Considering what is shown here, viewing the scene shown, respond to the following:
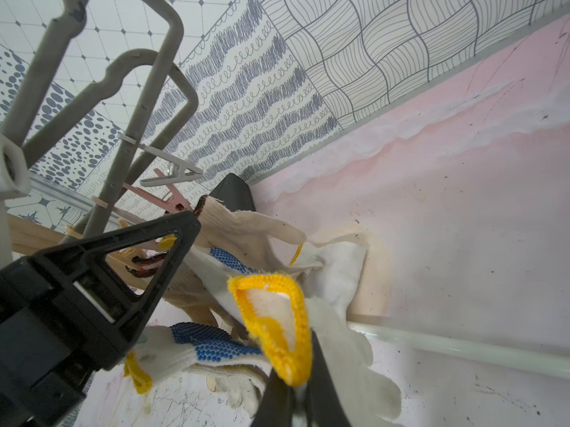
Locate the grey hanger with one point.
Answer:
[133,121]

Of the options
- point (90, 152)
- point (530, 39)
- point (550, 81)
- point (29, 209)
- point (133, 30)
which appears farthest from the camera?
point (29, 209)

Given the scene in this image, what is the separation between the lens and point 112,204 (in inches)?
7.11

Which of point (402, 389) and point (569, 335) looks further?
point (402, 389)

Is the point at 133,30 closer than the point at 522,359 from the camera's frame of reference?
No

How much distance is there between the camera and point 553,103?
249 mm

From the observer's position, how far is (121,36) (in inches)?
15.92

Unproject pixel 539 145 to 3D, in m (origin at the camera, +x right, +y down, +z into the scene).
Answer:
(0.271, -0.068, 0.240)

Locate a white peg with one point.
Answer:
[174, 171]

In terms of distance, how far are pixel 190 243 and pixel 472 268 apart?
26.3 cm

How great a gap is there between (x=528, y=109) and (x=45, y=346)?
45.0cm

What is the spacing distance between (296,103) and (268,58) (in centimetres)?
8.9

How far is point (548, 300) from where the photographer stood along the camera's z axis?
18.9 cm

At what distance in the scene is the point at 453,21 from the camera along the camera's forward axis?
0.33m

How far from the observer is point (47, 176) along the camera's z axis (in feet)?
2.40

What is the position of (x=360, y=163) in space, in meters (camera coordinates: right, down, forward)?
(0.129, -0.080, 0.397)

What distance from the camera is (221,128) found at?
1.726 feet

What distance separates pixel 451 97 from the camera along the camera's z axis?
33.9cm

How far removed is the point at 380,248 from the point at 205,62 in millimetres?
406
